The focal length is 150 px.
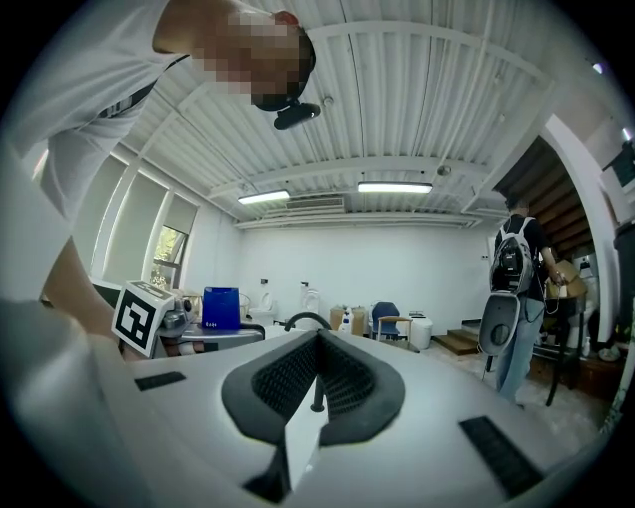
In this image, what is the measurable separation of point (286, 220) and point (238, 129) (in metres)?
2.123

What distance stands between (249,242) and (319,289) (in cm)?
246.3

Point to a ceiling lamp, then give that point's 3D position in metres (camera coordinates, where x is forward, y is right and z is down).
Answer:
(395, 187), at (1.996, 1.162, -0.996)

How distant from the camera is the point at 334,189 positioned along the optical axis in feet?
9.001

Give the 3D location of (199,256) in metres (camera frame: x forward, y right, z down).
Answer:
(2.992, -2.739, 0.057)

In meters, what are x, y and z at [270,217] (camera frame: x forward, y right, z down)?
(3.701, -1.199, -0.932)

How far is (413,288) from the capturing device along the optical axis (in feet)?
9.056

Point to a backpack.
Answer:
[519,289]

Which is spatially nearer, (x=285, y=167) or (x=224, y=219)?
(x=285, y=167)

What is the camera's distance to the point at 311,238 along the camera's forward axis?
363.2 centimetres

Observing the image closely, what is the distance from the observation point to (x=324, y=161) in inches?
83.08

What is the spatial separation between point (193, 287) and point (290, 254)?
7.921ft

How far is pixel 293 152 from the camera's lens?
6.571ft

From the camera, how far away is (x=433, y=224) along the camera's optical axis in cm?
278.4

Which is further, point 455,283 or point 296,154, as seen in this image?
point 455,283

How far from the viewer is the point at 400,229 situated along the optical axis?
122.26 inches

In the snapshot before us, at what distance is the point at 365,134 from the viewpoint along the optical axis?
1.574m

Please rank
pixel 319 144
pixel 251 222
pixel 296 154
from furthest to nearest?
1. pixel 251 222
2. pixel 296 154
3. pixel 319 144

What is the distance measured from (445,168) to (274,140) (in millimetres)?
2314
